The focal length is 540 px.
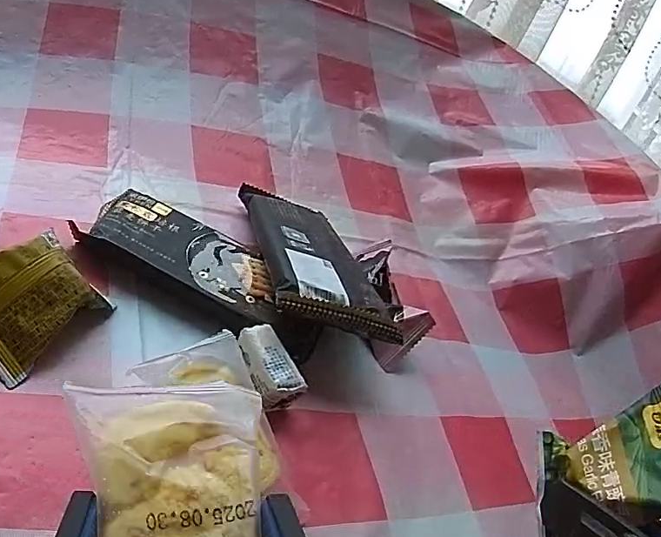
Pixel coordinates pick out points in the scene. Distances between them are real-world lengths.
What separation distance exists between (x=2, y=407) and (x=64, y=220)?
0.388 feet

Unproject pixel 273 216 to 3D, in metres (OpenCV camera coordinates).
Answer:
(-0.031, -0.029, 0.299)

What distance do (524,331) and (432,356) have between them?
4.69 inches

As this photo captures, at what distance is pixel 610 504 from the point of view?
0.540 ft

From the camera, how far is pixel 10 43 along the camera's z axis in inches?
12.53

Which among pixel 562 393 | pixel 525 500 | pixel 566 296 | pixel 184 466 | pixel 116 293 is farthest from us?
pixel 566 296

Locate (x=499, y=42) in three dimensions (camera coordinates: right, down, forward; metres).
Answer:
(0.213, -0.267, 0.577)

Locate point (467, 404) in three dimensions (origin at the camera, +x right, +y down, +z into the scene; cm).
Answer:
(8.1, 7.3, 29.6)

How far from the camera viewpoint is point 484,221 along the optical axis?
16.83 inches

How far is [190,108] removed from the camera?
1.197 ft

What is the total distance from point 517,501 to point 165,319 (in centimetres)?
20.7

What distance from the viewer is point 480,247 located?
16.42 inches

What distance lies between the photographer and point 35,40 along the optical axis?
0.328 metres

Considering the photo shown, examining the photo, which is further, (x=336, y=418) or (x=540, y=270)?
(x=540, y=270)

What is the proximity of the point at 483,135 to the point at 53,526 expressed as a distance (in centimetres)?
45.4

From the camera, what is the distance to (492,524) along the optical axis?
240mm

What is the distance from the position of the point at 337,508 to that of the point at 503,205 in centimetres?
31.0

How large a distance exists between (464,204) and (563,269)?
95mm

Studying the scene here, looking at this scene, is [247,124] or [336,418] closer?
[336,418]

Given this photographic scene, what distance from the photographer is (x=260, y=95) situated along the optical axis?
1.323ft

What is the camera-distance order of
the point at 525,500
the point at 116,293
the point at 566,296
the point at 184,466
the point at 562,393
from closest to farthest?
the point at 184,466, the point at 116,293, the point at 525,500, the point at 562,393, the point at 566,296

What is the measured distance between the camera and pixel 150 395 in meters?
0.125

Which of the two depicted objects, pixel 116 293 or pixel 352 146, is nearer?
pixel 116 293
